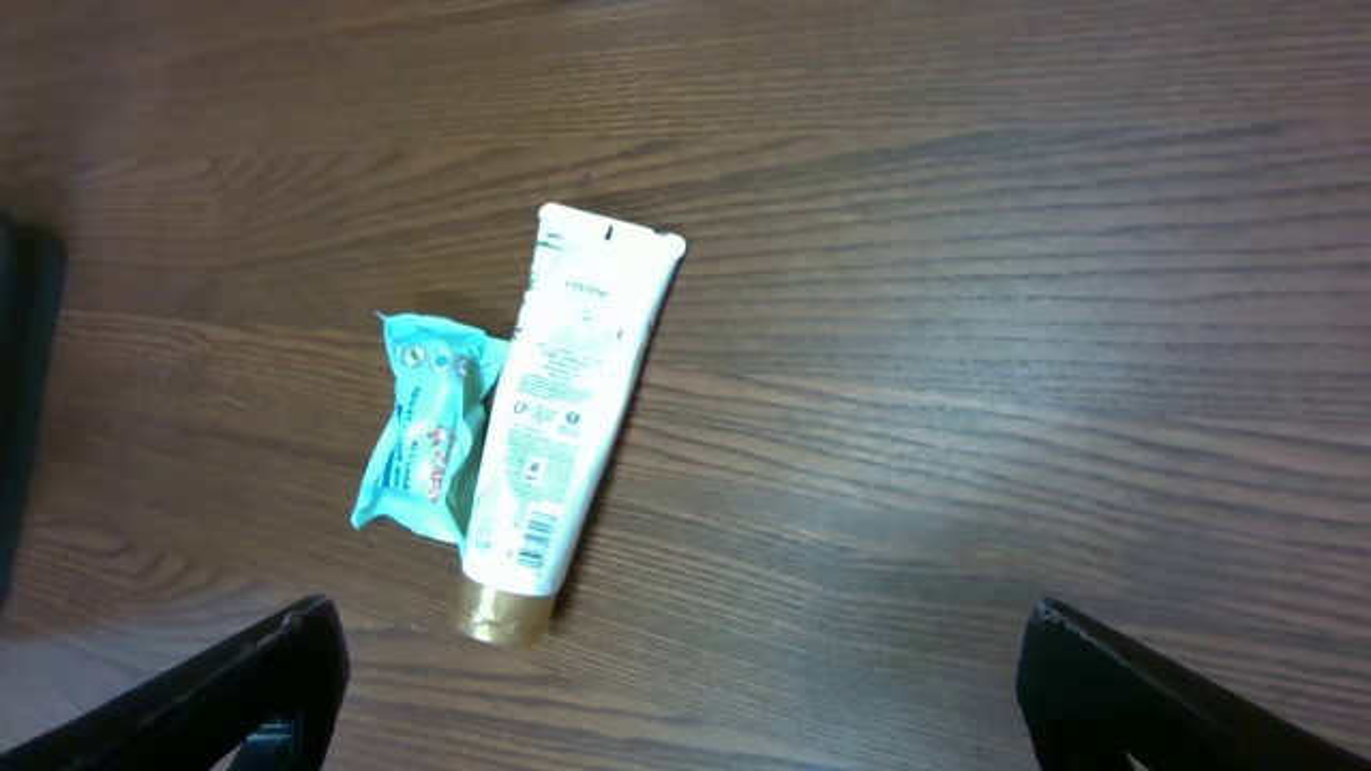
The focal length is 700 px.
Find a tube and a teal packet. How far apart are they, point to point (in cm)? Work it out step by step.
Tube: at (607, 260), depth ~ 34.8 cm
Teal packet: at (444, 354), depth ~ 37.0 cm
Difference across the image ~ 10.0 cm
Depth difference = 37.0 - 34.8 = 2.2 cm
Distance = sqrt(difference across the image**2 + depth difference**2) = sqrt(10.0**2 + 2.2**2) = 10.2 cm
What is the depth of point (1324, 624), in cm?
24.6
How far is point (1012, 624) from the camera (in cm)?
28.2
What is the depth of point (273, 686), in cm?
7.9
